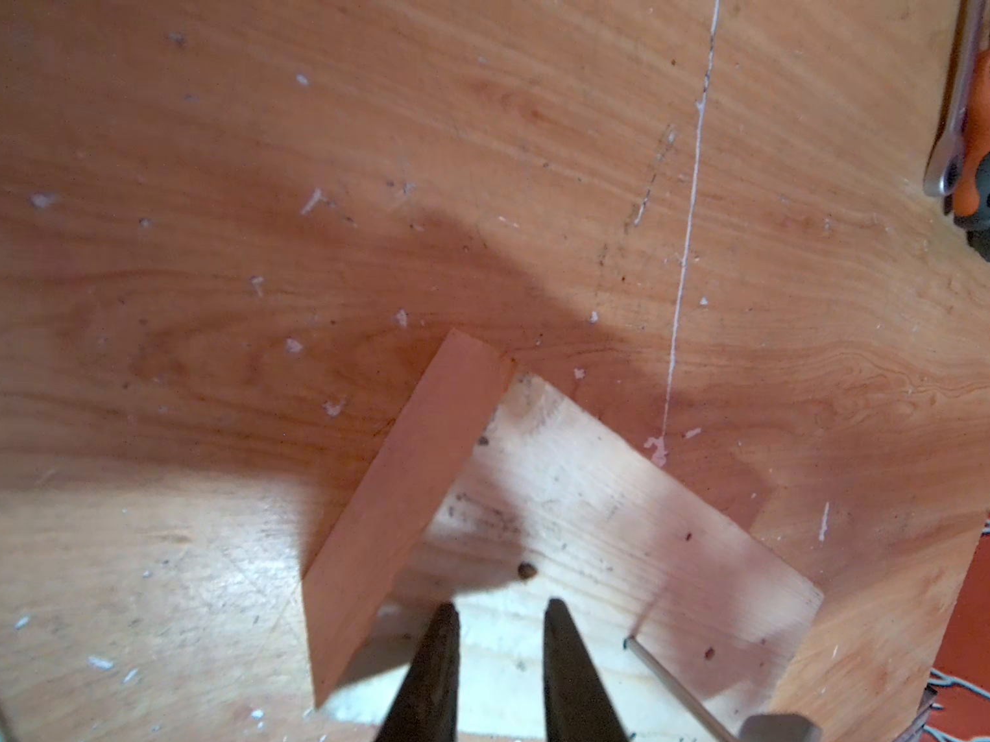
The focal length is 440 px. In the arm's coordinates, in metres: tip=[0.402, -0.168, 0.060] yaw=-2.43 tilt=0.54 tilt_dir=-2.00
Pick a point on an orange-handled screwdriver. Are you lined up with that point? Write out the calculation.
Orange-handled screwdriver: pixel (985, 192)
Going straight down, the gripper lands at: (486, 606)
Gap right in the picture ≈ 0.314 m
Gap up in the picture ≈ 0.103 m
Picture right, in the arm's axes = (cos(yaw), sin(yaw)) = (cos(-2.43), sin(-2.43)) = (-0.757, -0.653)
Picture up, in the arm's axes = (-sin(yaw), cos(yaw)) = (0.653, -0.757)
Move = gap right · picture right + gap up · picture up = 0.314 · (-0.757, -0.653) + 0.103 · (0.653, -0.757) = (-0.170, -0.283) m
Target = tip + move = (0.402, -0.168) + (-0.170, -0.283) = (0.232, -0.451) m
Length of the move = √((-0.170)² + (-0.283)²) = 0.330 m
Lined up (within 0.02 m)? 0.330 ≥ 0.02, so no
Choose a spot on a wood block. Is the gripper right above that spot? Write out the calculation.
Wood block: pixel (553, 514)
Going straight down, the gripper lands at: (486, 606)
Gap right in the picture ≈ 0.018 m
Gap up in the picture ≈ 0.018 m
Picture right, in the arm's axes = (cos(yaw), sin(yaw)) = (cos(-2.43), sin(-2.43)) = (-0.757, -0.653)
Picture up, in the arm's axes = (-sin(yaw), cos(yaw)) = (0.653, -0.757)
Move = gap right · picture right + gap up · picture up = 0.018 · (-0.757, -0.653) + 0.018 · (0.653, -0.757) = (-0.002, -0.025) m
Target = tip + move = (0.402, -0.168) + (-0.002, -0.025) = (0.400, -0.193) m
Length of the move = √((-0.002)² + (-0.025)²) = 0.025 m
Lined up (within 0.02 m)? 0.025 ≥ 0.02, so no
